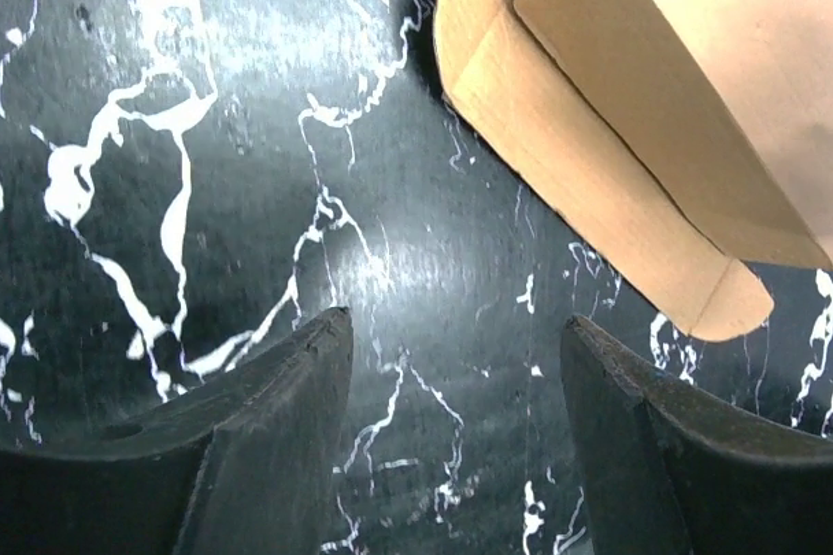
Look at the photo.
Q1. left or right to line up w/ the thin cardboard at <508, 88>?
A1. right

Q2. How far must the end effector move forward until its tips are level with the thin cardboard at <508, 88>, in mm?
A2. 104mm

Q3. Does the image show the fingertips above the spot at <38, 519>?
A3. yes

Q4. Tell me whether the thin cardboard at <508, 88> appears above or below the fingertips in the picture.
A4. above

